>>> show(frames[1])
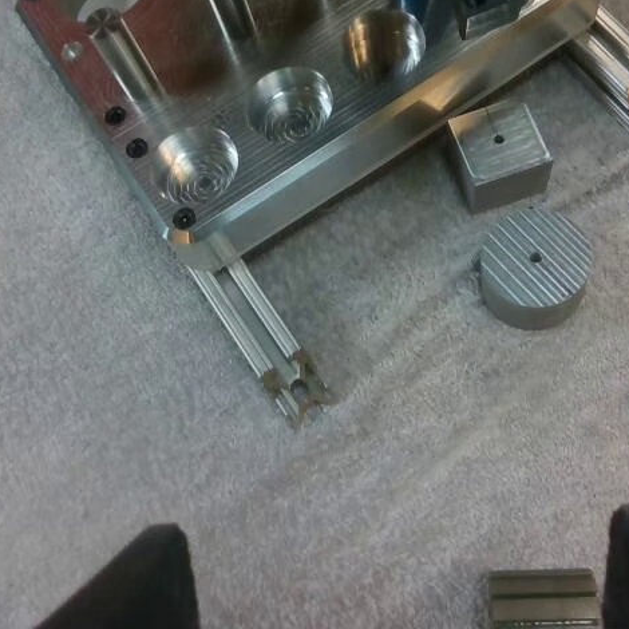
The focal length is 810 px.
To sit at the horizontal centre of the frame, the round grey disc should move left.
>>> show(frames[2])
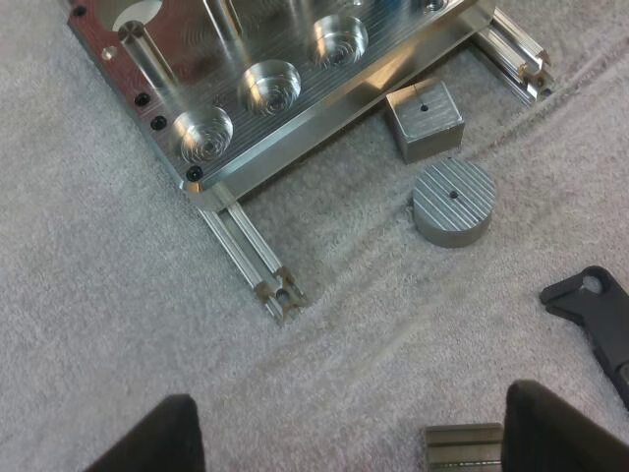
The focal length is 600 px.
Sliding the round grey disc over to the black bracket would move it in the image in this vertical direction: down.
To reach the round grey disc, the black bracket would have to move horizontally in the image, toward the left.
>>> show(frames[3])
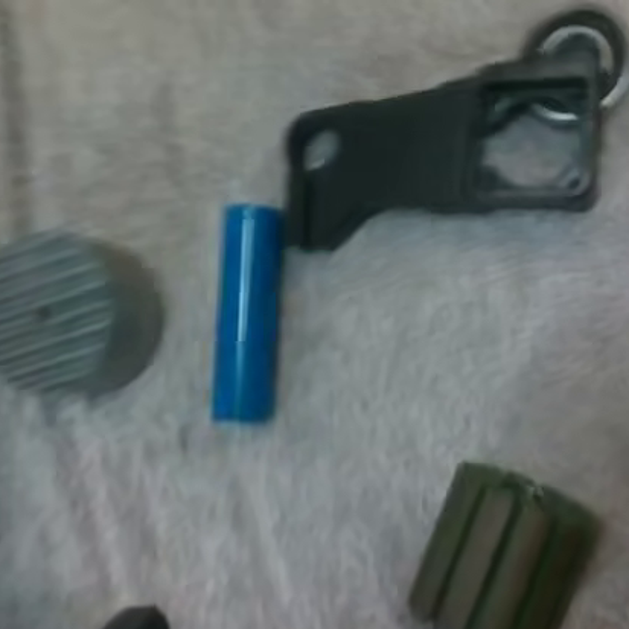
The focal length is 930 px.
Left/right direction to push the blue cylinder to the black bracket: right.
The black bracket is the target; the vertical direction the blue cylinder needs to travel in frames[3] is up.
